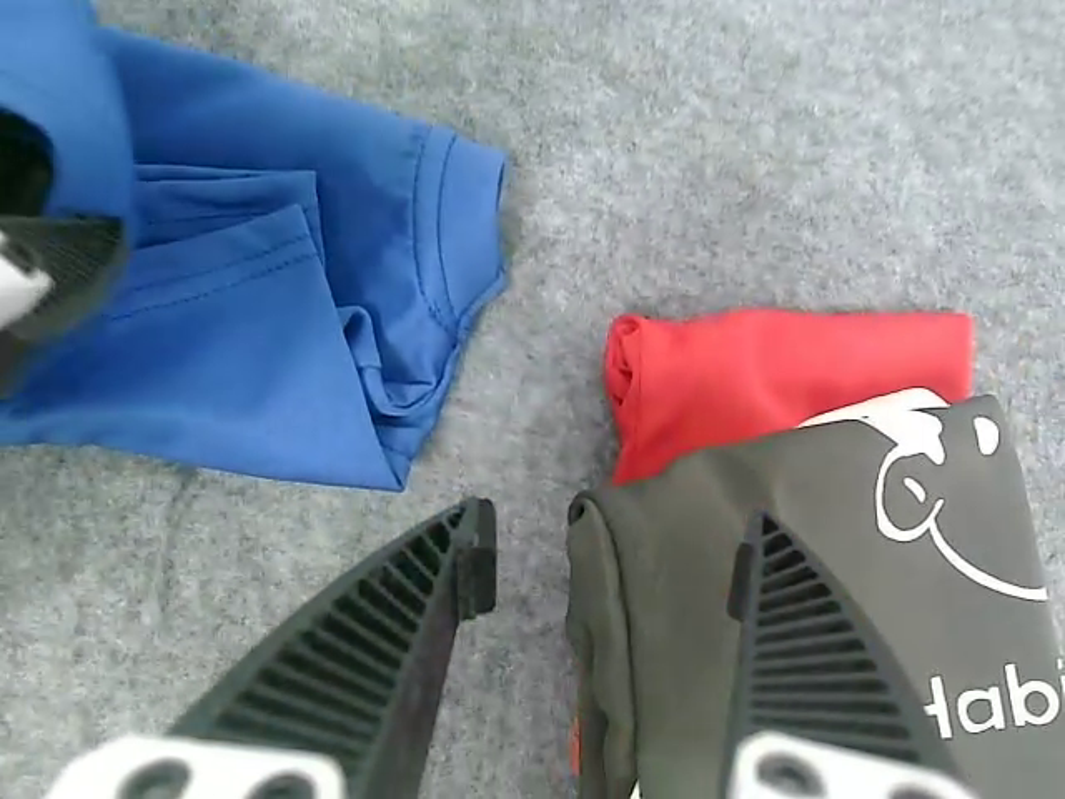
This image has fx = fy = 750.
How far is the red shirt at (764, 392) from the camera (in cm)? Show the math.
Actual size ≈ 13.8 cm
Edges: (608, 399), (973, 383)
Size in pixels = sqrt((973 - 608)^2 + (399 - 383)^2) = 365 px
Depth = focal length * actual size / size in pixels = 750 * 13.8 / 365 = 28.4 cm
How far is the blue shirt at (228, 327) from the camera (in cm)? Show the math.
Actual size ≈ 12.1 cm
Edges: (210, 467), (262, 70)
Size in pixels = sqrt((262 - 210)^2 + (467 - 70)^2) = 400 px
Depth = focal length * actual size / size in pixels = 750 * 12.1 / 400 = 22.7 cm
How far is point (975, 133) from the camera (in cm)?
31.9
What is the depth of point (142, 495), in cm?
22.7
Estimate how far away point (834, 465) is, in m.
0.208
